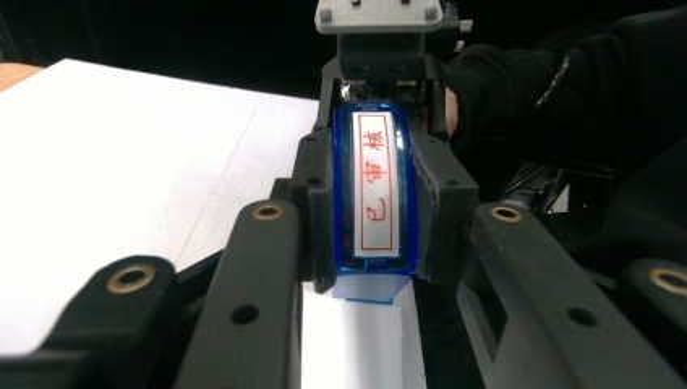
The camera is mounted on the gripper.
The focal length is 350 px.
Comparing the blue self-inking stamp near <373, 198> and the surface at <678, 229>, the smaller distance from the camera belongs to the blue self-inking stamp near <373, 198>.
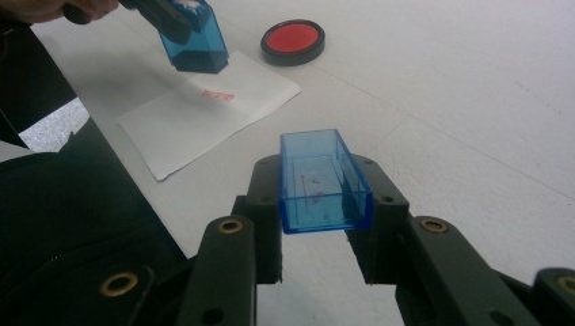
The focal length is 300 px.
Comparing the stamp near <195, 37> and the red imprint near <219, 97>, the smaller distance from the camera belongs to the stamp.
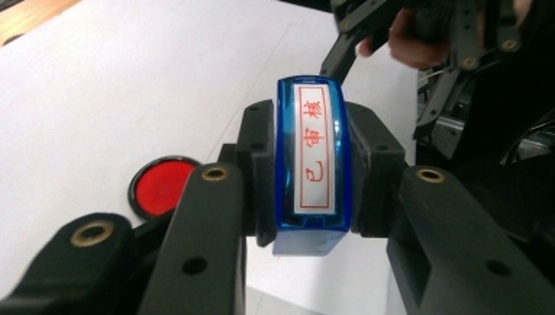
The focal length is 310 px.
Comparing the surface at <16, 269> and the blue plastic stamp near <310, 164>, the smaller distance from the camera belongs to the blue plastic stamp near <310, 164>.
